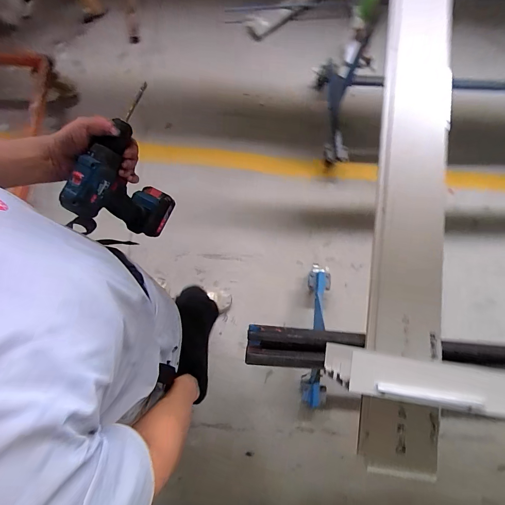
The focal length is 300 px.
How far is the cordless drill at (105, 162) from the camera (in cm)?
53.7
